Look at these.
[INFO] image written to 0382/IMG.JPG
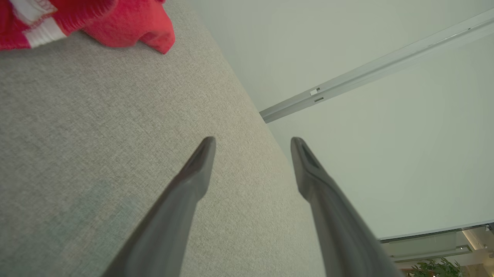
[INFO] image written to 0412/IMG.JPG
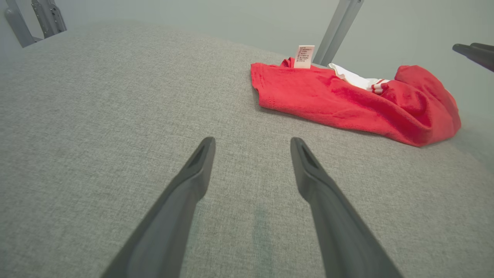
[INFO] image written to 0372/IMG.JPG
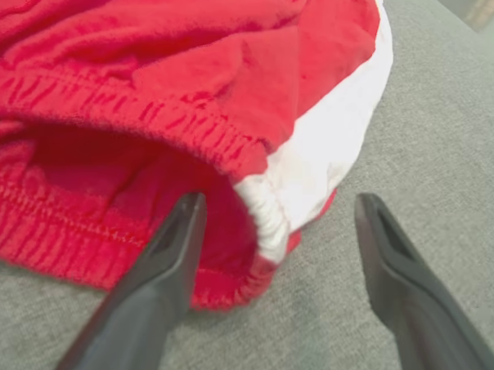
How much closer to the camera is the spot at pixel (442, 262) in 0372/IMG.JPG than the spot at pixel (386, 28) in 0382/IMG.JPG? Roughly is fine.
375 millimetres
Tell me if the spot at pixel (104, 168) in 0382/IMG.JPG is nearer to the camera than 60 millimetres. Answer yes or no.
No
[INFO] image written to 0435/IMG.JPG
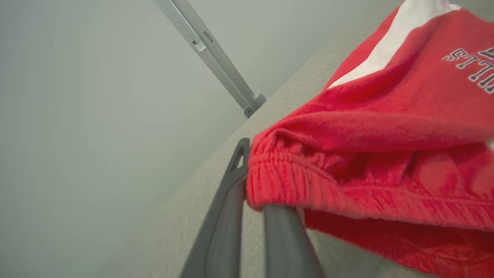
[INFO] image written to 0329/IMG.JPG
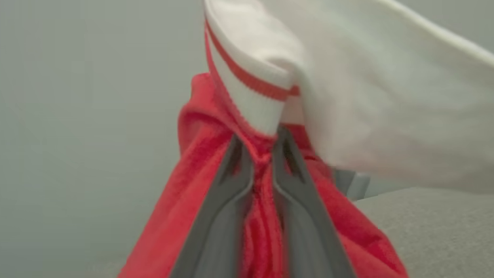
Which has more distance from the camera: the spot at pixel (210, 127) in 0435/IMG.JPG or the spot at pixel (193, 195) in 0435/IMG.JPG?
The spot at pixel (210, 127) in 0435/IMG.JPG
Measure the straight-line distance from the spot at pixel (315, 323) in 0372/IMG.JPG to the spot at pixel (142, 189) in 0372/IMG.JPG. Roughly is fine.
About 70 millimetres
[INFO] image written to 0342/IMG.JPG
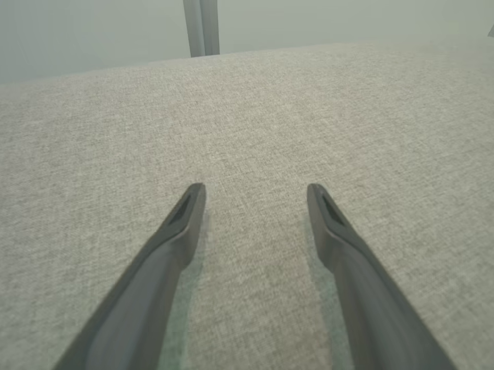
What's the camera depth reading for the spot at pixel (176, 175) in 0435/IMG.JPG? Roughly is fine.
About 634 millimetres
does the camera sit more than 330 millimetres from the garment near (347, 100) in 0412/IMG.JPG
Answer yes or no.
No
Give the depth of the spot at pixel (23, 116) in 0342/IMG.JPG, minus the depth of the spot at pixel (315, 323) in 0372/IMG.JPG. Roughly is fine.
41 millimetres
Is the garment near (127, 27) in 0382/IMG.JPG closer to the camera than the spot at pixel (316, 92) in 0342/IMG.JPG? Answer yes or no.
Yes
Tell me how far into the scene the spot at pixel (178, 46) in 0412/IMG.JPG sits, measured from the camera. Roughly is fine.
About 297 millimetres
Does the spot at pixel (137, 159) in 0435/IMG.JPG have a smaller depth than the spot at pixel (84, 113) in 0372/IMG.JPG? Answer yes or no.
No
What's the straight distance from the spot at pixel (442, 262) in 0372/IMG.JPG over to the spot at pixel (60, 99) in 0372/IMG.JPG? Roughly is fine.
About 163 millimetres
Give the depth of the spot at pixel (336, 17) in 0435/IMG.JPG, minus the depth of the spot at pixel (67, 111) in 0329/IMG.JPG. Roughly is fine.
166 millimetres
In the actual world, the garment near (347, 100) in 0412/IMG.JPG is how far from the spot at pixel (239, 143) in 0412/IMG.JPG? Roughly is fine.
About 164 millimetres
